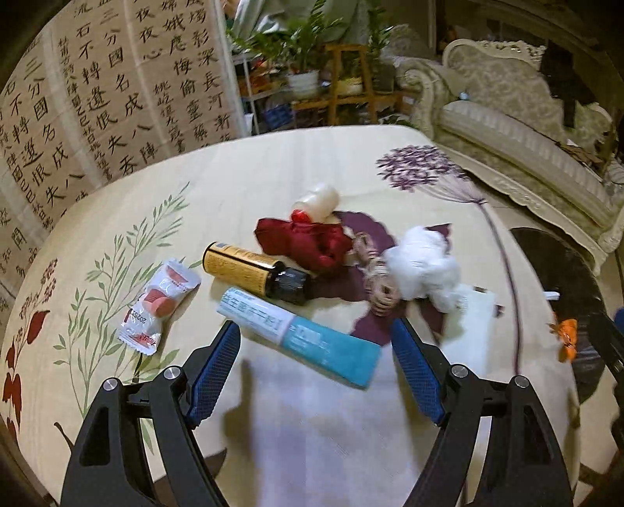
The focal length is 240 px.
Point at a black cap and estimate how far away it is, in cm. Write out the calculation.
Location: (291, 286)
Edge pixels: (288, 302), (297, 270)
Apparent size = √((297 - 288)² + (302 - 270)²) = 33 px
Actual size ≈ 1.9 cm
Depth = focal length · actual size / apparent size = 240 · 1.9 / 33 = 13.8 cm
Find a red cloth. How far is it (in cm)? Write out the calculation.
Location: (317, 247)
Edge pixels: (301, 266), (304, 223)
Apparent size = √((304 - 301)² + (266 - 223)²) = 43 px
Actual size ≈ 2.6 cm
Depth = focal length · actual size / apparent size = 240 · 2.6 / 43 = 14.5 cm
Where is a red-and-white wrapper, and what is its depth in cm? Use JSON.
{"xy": [174, 280], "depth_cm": 14.3}
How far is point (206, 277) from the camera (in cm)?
16.0
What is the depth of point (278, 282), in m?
0.13
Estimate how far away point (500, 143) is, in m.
0.88
